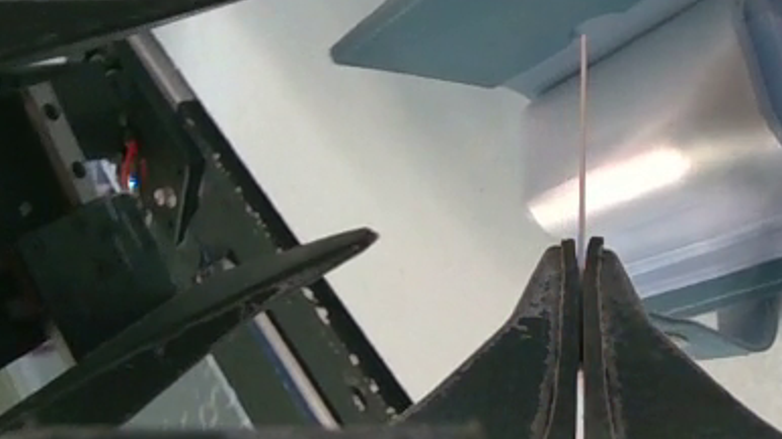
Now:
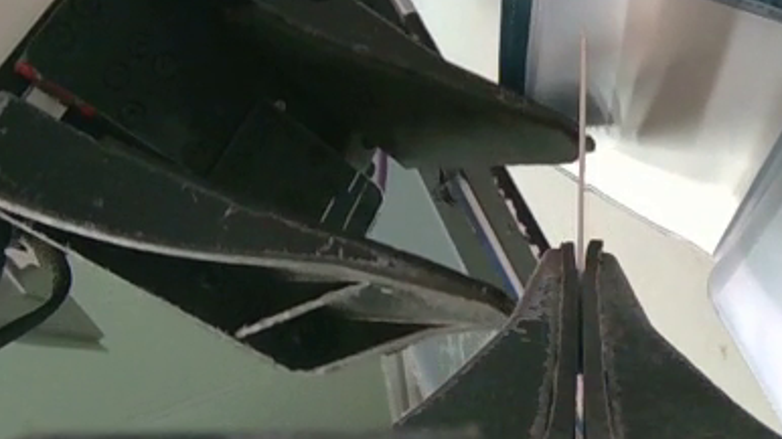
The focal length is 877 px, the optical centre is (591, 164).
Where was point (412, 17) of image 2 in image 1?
[190, 104]
